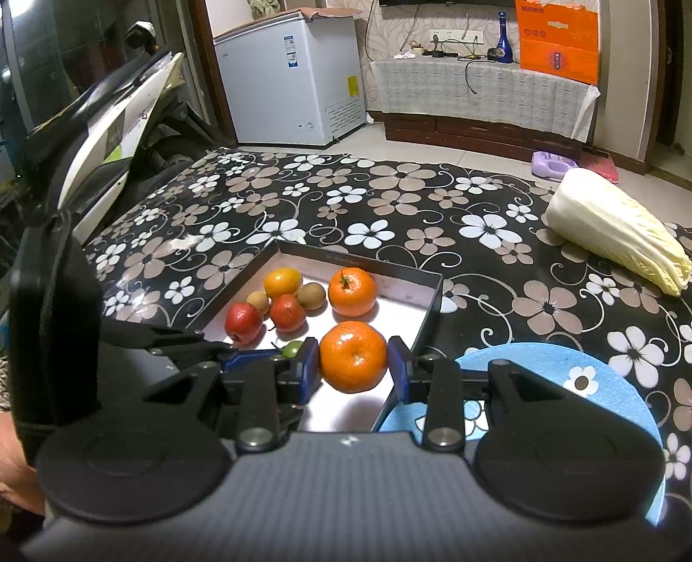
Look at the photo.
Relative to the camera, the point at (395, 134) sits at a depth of 184.4 cm.
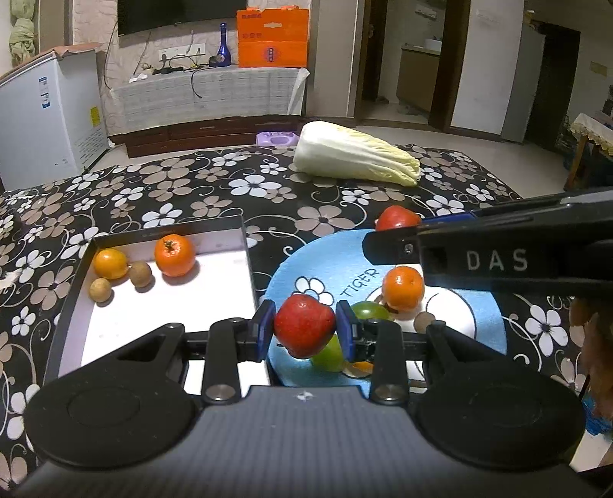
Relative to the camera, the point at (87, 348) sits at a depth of 19.1 cm.
